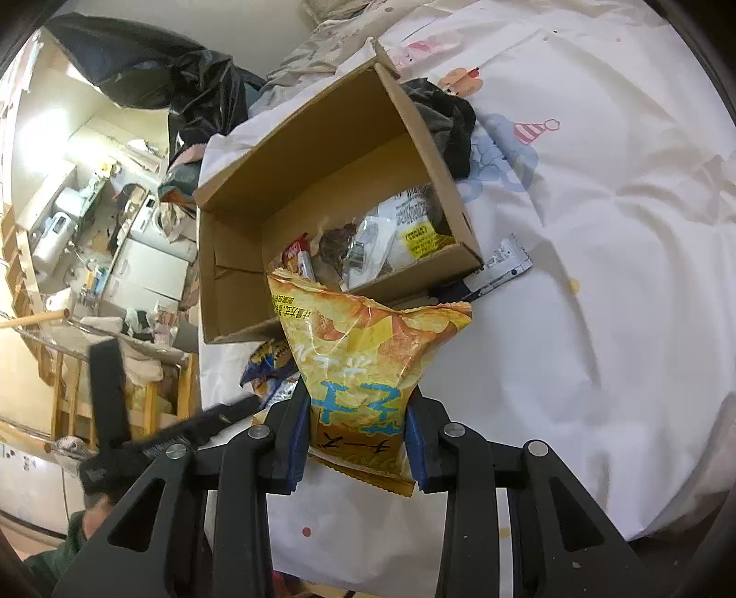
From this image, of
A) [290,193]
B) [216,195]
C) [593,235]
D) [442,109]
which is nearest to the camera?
[593,235]

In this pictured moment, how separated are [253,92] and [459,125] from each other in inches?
43.21

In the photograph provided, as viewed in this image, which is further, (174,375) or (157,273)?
(157,273)

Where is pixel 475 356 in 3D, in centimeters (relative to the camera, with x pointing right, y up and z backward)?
(8.7, -3.6, -19.1)

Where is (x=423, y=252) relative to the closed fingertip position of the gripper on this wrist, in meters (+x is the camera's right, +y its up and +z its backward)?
(0.046, 0.074, -0.063)

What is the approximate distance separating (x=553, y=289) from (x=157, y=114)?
14.141 ft

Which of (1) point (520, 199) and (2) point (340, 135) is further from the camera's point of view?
(2) point (340, 135)

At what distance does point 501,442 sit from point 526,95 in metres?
0.34

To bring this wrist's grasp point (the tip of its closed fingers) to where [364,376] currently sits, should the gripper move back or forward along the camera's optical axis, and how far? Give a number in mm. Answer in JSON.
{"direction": "back", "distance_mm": 37}

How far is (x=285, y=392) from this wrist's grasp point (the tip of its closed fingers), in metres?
0.12

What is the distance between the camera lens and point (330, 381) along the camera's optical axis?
9.5 centimetres

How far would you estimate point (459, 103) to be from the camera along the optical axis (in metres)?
0.24

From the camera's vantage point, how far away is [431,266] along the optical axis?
16.3 cm

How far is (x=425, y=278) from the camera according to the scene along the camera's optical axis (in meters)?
0.19

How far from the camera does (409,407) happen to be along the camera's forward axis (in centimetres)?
9.0

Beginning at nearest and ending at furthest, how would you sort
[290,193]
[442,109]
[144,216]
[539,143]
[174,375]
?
[539,143]
[442,109]
[290,193]
[174,375]
[144,216]

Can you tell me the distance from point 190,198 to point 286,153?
0.45m

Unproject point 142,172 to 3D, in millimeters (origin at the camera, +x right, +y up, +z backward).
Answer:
(-2291, 1433, -2131)

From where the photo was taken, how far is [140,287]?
2008 millimetres

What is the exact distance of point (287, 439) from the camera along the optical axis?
0.246ft

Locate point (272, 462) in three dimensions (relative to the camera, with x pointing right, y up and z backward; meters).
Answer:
(-0.023, -0.043, -0.068)

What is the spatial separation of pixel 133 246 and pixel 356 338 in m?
2.94

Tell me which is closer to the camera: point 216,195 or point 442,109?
point 442,109

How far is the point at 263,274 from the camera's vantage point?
381 mm

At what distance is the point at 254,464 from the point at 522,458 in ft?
0.25

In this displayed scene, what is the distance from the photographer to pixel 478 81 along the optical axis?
0.26 m

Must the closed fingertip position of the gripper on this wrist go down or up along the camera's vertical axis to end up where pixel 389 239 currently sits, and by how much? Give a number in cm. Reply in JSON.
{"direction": "up", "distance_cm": 8.5}
